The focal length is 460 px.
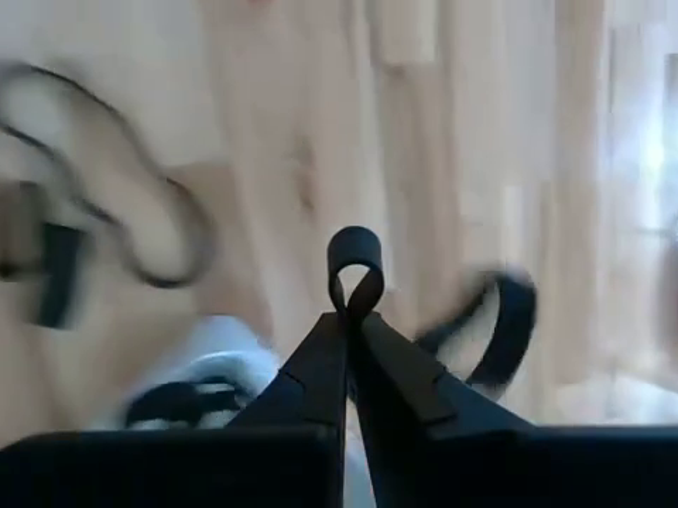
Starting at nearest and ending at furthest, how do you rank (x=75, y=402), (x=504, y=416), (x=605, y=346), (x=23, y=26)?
(x=504, y=416) < (x=23, y=26) < (x=75, y=402) < (x=605, y=346)

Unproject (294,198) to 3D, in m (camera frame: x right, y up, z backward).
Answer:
(-0.028, 0.035, -0.286)

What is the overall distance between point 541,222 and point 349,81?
0.173 meters

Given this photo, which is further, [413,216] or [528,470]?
[413,216]

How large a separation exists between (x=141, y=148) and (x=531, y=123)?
25.5cm

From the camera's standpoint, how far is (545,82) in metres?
0.320

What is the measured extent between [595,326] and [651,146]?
0.468 feet

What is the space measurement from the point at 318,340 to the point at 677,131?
0.389 m

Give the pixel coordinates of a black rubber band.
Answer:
(355, 265)

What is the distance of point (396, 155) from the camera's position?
300 mm

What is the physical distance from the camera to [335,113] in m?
0.283

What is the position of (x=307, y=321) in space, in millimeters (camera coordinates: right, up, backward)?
(-22, -45, -305)

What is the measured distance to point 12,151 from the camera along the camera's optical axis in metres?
0.237

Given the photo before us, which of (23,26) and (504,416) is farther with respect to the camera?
(23,26)

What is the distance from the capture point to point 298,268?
29.6 centimetres

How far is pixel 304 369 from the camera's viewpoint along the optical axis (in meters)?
0.074

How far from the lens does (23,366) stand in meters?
0.260

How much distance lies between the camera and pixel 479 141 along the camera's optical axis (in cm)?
31.4
